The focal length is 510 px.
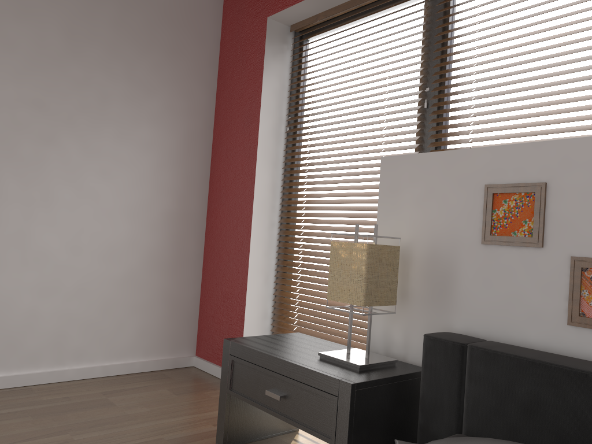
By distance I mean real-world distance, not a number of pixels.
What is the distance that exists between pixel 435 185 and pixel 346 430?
2.98 feet

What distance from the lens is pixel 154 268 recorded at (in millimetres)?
3058

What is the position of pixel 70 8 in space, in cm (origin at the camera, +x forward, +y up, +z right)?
(272, 113, -120)

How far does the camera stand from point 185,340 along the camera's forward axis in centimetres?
320

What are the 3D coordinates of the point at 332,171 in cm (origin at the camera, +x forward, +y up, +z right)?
(278, 27, 20)

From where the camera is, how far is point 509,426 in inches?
55.7

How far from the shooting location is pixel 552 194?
5.12 feet

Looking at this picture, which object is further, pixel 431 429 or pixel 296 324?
pixel 296 324

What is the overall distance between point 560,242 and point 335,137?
1385 mm

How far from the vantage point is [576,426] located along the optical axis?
129cm

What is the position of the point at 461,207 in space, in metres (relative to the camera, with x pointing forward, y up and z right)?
(1.79, 0.05, 0.58)

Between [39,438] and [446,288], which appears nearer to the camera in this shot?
[446,288]

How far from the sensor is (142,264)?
3.01 meters

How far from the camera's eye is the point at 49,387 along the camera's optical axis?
8.58 feet

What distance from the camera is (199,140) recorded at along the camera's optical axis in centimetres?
324

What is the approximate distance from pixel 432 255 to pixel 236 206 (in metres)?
1.46

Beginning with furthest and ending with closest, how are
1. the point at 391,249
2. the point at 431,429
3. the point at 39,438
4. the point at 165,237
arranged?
the point at 165,237 > the point at 39,438 > the point at 391,249 > the point at 431,429

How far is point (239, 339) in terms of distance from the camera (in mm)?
2057

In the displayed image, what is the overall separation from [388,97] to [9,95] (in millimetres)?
1864

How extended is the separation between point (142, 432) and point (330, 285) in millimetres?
1039

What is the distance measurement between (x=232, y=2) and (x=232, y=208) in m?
1.33

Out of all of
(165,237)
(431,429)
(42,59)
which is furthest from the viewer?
(165,237)

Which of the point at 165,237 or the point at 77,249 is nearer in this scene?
the point at 77,249
